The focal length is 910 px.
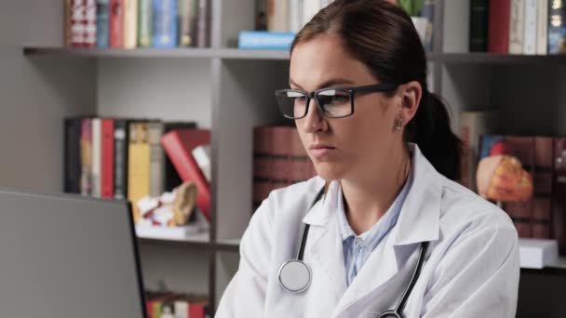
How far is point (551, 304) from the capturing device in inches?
101

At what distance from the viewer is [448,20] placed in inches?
90.7

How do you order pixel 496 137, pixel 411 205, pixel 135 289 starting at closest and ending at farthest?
pixel 135 289
pixel 411 205
pixel 496 137

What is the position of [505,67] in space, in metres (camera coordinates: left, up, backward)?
(-0.63, 0.26, -2.59)

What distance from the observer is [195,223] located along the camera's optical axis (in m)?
2.62

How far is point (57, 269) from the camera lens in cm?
114

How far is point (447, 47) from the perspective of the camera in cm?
231

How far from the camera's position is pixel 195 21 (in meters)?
2.54

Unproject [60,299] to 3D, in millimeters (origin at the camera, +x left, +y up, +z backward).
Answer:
(278, -177, -1139)

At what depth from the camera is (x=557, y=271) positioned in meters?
2.17

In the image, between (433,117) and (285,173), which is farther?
(285,173)

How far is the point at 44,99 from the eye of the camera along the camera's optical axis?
274cm

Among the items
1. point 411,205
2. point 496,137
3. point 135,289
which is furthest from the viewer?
point 496,137

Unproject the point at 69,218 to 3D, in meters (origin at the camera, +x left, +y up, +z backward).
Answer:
(0.26, -0.07, -1.12)

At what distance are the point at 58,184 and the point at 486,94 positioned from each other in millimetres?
1326

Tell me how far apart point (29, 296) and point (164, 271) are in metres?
1.79

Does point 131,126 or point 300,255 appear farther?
point 131,126

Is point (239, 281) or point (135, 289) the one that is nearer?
point (135, 289)

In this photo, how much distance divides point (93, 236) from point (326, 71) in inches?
20.3

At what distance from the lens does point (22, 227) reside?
3.83ft

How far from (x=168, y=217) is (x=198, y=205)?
0.11 meters

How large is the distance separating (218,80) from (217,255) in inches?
18.6

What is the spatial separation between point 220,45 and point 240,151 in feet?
0.98
